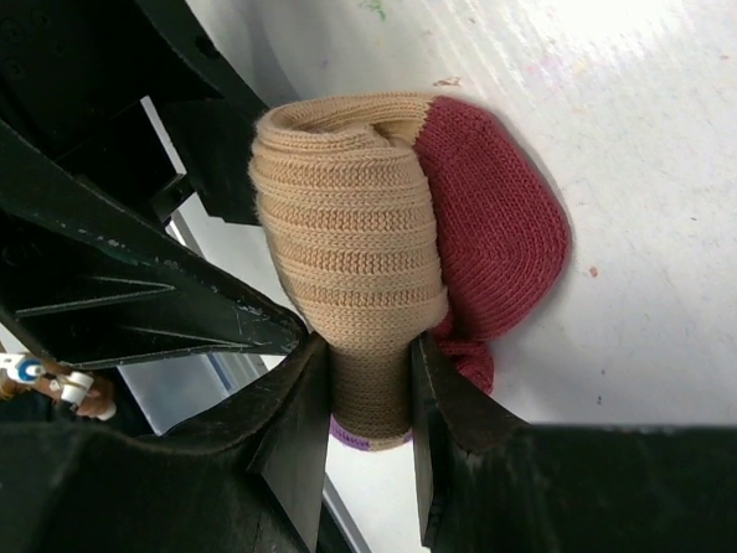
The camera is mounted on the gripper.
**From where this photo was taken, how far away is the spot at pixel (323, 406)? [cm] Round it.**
12

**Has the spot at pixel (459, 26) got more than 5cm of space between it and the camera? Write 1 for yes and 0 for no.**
1

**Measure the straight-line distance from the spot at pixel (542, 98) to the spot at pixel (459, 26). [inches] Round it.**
1

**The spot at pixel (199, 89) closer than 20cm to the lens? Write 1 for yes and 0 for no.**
1

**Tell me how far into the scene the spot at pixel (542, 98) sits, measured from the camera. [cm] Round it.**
11

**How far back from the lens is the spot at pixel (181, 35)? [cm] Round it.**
15

